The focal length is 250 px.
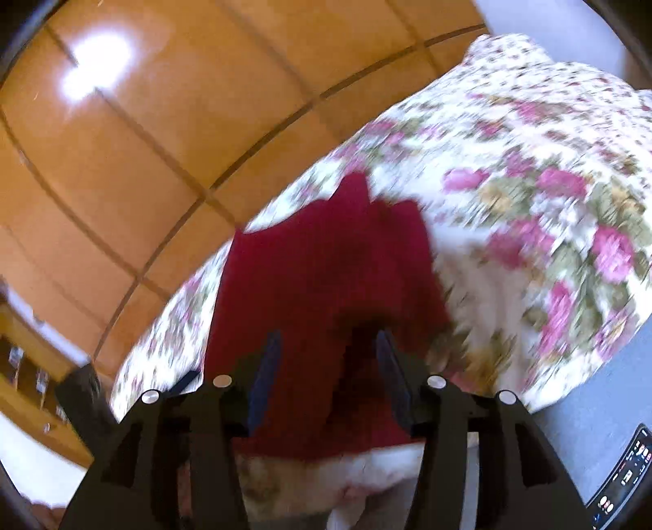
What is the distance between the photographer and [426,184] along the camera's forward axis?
290 millimetres

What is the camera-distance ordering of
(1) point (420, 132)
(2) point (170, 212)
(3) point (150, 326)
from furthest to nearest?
(3) point (150, 326), (2) point (170, 212), (1) point (420, 132)

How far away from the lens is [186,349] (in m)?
0.438

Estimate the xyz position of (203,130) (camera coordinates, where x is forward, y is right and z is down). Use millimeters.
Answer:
(509, -314, -364)

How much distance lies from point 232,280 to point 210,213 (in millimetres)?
436

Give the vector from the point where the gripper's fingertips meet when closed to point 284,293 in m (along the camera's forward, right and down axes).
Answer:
(0.127, -0.044, -0.016)

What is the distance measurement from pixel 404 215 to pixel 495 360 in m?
0.174

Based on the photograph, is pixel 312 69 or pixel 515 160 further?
pixel 312 69

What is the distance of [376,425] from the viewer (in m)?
0.170

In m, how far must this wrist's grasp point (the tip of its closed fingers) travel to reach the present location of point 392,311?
0.086

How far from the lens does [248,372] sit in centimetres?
8.7

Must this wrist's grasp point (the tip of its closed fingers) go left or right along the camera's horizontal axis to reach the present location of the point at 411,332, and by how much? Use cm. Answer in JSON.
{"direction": "right", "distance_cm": 6.7}

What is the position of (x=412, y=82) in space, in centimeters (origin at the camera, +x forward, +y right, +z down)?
(53.5, 25.0, -55.1)

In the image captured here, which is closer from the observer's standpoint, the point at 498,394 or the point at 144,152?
the point at 498,394

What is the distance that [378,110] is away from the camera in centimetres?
57.6

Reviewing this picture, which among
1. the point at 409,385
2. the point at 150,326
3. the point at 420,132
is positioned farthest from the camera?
the point at 150,326

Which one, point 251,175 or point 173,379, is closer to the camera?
point 173,379

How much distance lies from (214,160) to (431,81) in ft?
2.204

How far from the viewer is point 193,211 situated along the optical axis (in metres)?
0.627

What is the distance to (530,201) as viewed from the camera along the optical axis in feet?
0.578

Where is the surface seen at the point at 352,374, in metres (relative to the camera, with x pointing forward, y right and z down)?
(0.191, 0.021, 0.082)

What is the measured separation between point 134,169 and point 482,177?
2.572 ft

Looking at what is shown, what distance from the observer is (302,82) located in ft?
1.630

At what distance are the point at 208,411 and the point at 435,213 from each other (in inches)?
10.38

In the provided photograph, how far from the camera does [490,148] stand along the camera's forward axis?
25.2 cm

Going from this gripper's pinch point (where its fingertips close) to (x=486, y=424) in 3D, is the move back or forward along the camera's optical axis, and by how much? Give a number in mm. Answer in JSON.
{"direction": "back", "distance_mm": 69}

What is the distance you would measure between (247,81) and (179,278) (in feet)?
2.073
